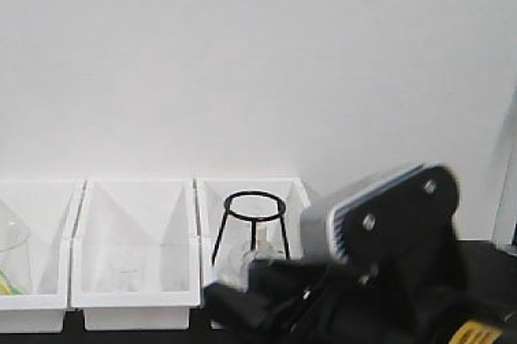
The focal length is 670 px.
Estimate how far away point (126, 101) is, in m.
0.941
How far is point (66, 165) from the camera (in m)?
0.975
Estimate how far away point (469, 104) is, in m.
0.964
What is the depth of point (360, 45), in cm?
91.9
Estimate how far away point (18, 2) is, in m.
0.883
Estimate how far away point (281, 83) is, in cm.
93.4
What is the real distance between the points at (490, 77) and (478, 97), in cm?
3.2
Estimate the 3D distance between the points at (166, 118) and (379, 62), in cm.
30.5
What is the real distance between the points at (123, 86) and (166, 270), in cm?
26.8
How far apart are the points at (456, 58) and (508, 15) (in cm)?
8.3
